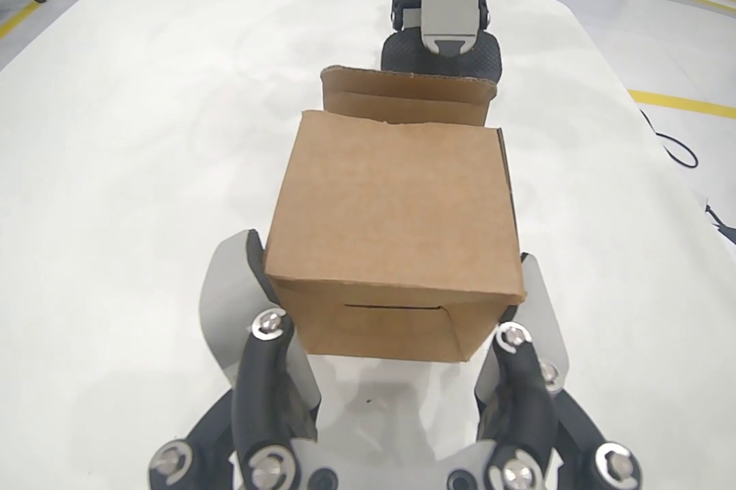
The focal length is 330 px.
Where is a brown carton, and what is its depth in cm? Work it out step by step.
Location: (395, 211)
Endpoints: (270, 228), (519, 248)
Apparent size = √((519 - 270)² + (248 - 228)²) = 250 px
Physical size ≈ 7.6 cm
Depth = focal length × physical size / apparent size = 330 × 7.6 / 250 = 10.0 cm
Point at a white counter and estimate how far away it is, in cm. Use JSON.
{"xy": [115, 162], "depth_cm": 20.6}
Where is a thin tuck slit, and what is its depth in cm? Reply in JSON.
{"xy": [388, 307], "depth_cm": 10.2}
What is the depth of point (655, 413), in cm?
16.3
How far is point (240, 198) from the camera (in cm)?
20.3
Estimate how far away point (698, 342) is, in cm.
18.9
